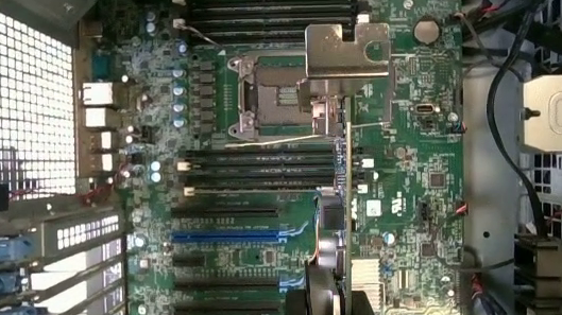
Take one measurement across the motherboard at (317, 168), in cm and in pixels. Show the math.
Physical span ≈ 28.8 cm
Opposite edges: (110, 177), (461, 162)
Span in pixels = √((461 − 110)² + (177 − 162)²) = 351 px
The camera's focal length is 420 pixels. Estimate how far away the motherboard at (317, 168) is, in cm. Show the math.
Distance = focal length × physical span / span in pixels = 420 × 28.8 / 351 = 34.5 cm
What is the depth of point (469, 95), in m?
0.35
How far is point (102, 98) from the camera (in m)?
0.32
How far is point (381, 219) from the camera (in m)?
0.35
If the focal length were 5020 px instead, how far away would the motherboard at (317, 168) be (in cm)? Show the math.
Distance = focal length × physical span / span in pixels = 5020 × 28.8 / 351 = 411.9 cm
